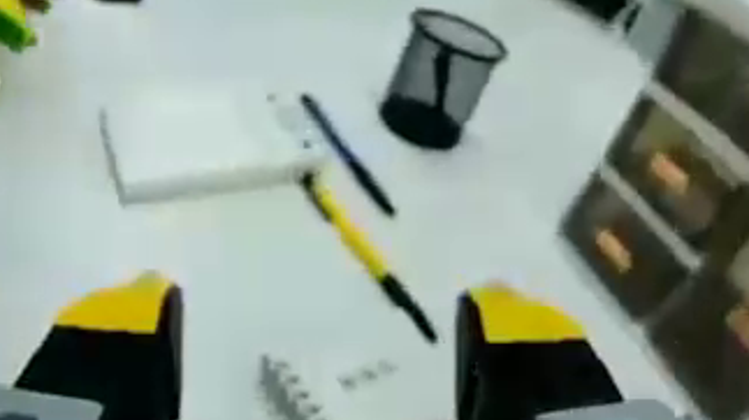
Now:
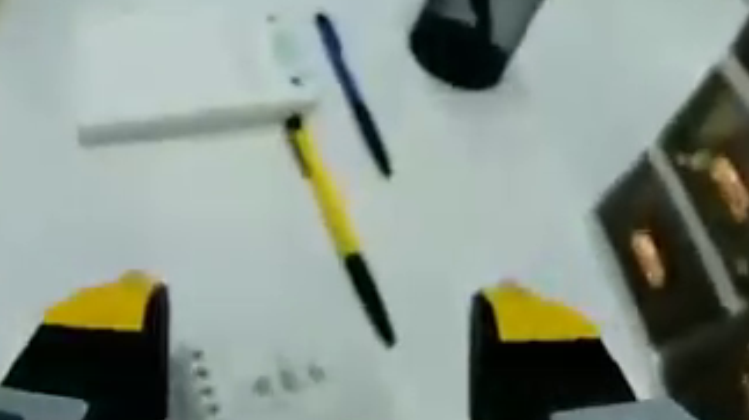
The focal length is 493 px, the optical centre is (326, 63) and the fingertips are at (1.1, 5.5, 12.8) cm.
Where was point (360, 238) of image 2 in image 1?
[387, 264]
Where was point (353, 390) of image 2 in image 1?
[419, 379]
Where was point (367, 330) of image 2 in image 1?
[415, 332]
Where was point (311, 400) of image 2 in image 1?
[389, 388]
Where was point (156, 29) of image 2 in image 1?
[174, 104]
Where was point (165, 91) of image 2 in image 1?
[198, 154]
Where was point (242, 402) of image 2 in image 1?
[336, 398]
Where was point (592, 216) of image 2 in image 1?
[558, 237]
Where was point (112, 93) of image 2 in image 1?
[150, 156]
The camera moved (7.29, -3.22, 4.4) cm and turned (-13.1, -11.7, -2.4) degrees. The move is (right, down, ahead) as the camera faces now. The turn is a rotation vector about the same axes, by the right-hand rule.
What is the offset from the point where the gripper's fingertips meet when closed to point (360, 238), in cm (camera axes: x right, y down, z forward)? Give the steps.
In image 1: (387, 264)
Lens distortion: small
With the camera's turn undone = (387, 264) rotated by (13.1, 11.7, 2.4) degrees = (480, 152)
Disparity in x = 480 - 360 = 120 px
Pixels from centre = 480 - 326 = 154 px
Depth = (focal length · move right - pixels from centre · move ahead) / disparity = (493 · 7.29 - 154 · 4.4) / 120 = (3593.97 - 677.6) / 120 = 2916.37 / 120 = 24.3 cm
Right of the camera ≈ 1.7 cm
Down from the camera ≈ 9.0 cm
Offset = (right, down, depth) - fingertips = (1.7, 9.0, 24.3) - (1.1, 5.5, 12.8) = (0.6, 3.5, 11.5) cm
Between the fingers? no
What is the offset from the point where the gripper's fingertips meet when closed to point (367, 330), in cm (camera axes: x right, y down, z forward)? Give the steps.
In image 1: (415, 332)
Lens distortion: noticeable, but triangulation still works here
With the camera's turn undone = (415, 332) rotated by (13.1, 11.7, 2.4) degrees = (502, 215)
Disparity in x = 502 - 367 = 135 px
Pixels from centre = 502 - 326 = 176 px
Depth = (focal length · move right - pixels from centre · move ahead) / disparity = (493 · 7.29 - 176 · 4.4) / 135 = (3593.97 - 774.4) / 135 = 2819.57 / 135 = 20.9 cm
Right of the camera ≈ 1.9 cm
Down from the camera ≈ 12.7 cm
Offset = (right, down, depth) - fingertips = (1.9, 12.7, 20.9) - (1.1, 5.5, 12.8) = (0.8, 7.2, 8.1) cm
Between the fingers? no
